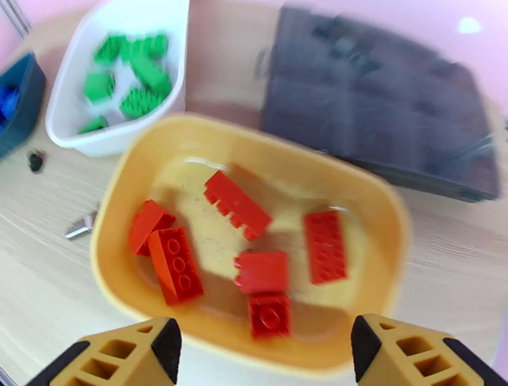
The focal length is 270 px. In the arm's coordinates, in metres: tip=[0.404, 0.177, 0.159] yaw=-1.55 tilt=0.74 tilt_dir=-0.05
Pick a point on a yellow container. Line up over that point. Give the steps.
Yellow container: at (254, 133)
Going straight down, the gripper lands at: (256, 299)
Error right in the picture ≈ -0.003 m
Error up in the picture ≈ 0.126 m
Picture right, in the arm's axes = (cos(yaw), sin(yaw)) = (cos(-1.55), sin(-1.55)) = (0.021, -1.000)
Picture up, in the arm's axes = (-sin(yaw), cos(yaw)) = (1.000, 0.021)
Move = error right * picture right + error up * picture up = -0.003 * (0.021, -1.000) + 0.126 * (1.000, 0.021) = (0.126, 0.006) m
New position = tip + move = (0.404, 0.177) + (0.126, 0.006) = (0.530, 0.183) m
Distance to move = sqrt(0.126^2 + 0.006^2) = 0.126 m
Lined up before the move (within 0.02 m)? 0.126 >= 0.02, so no
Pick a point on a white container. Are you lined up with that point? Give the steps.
White container: at (96, 136)
Going straight down, the gripper lands at: (256, 299)
Error right in the picture ≈ -0.144 m
Error up in the picture ≈ 0.130 m
Picture right, in the arm's axes = (cos(yaw), sin(yaw)) = (cos(-1.55), sin(-1.55)) = (0.021, -1.000)
Picture up, in the arm's axes = (-sin(yaw), cos(yaw)) = (1.000, 0.021)
Move = error right * picture right + error up * picture up = -0.144 * (0.021, -1.000) + 0.130 * (1.000, 0.021) = (0.127, 0.147) m
New position = tip + move = (0.404, 0.177) + (0.127, 0.147) = (0.531, 0.324) m
Distance to move = sqrt(0.127^2 + 0.147^2) = 0.194 m
Lined up (within 0.02 m)? 0.194 >= 0.02, so no
